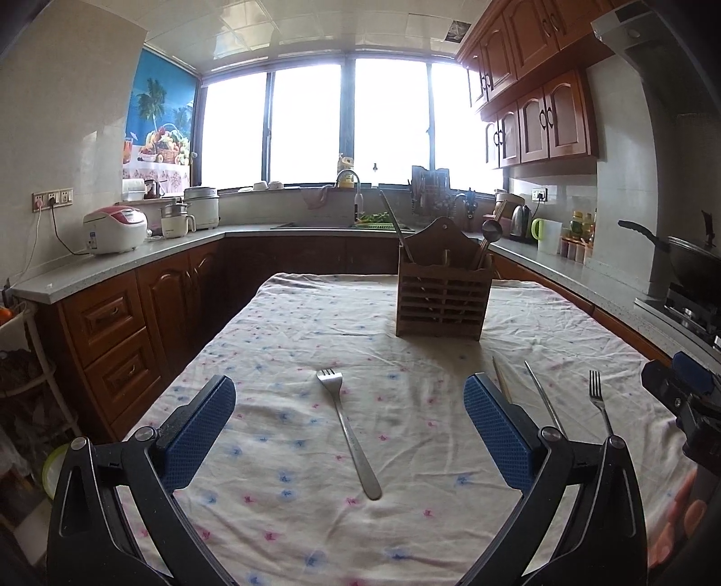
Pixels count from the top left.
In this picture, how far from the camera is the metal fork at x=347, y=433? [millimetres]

237 mm

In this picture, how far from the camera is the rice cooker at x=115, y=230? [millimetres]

853 mm

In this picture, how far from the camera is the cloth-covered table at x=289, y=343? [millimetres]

400 mm

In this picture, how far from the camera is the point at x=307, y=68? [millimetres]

1753 mm

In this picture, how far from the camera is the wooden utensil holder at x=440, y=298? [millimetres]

402 mm

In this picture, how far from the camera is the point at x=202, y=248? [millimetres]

1271 mm

